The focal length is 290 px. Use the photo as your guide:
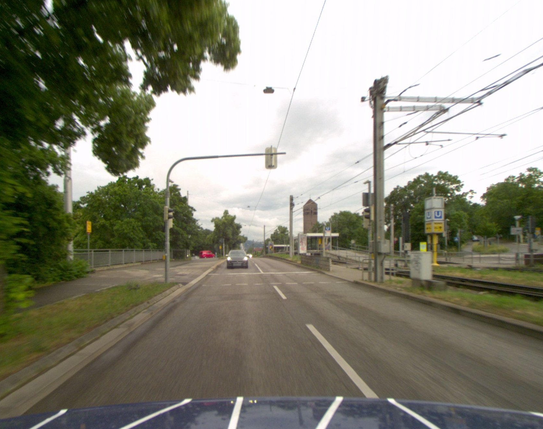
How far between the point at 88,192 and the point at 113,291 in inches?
1253

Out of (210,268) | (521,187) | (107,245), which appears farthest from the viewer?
(521,187)

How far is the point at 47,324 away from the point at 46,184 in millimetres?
7450

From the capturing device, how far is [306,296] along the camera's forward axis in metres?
9.59

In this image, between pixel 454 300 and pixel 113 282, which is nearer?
pixel 454 300

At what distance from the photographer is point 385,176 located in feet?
40.2

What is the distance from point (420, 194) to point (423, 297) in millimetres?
58626

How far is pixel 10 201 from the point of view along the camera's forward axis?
14.1ft

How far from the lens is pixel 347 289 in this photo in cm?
1093

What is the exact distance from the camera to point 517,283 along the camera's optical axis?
12.7 metres

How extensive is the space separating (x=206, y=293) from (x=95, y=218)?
96.6 ft

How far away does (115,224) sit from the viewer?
122 ft

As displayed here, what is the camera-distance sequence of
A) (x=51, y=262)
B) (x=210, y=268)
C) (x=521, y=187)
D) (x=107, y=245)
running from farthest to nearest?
(x=521, y=187) → (x=107, y=245) → (x=210, y=268) → (x=51, y=262)

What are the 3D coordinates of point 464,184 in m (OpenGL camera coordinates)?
(35.31, 5.14, -60.04)

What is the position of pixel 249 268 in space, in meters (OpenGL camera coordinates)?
(-1.75, -4.07, -21.35)

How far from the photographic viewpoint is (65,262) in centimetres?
1280

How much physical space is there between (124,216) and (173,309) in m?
29.5

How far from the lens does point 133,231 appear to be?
31.3m

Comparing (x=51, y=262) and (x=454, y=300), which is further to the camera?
(x=51, y=262)

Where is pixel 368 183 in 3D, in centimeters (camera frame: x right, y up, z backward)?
(397, 122, -1326)

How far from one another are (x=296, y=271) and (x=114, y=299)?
12609mm

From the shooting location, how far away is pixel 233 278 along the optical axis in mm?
15472

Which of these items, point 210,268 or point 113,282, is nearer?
point 113,282
